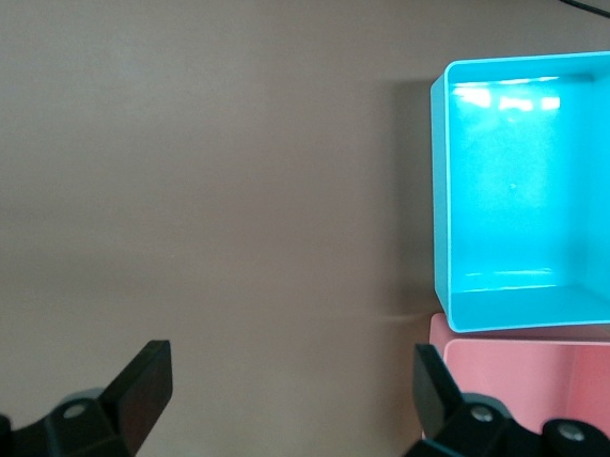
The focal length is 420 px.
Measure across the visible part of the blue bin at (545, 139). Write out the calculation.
Physical span: about 31.9 cm
Opposite edges: (545, 56), (550, 325)
Span in pixels = sqrt((550 - 545)^2 + (325 - 56)^2) = 269 px
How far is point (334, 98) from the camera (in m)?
0.556
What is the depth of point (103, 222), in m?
0.580
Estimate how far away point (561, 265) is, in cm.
59.4
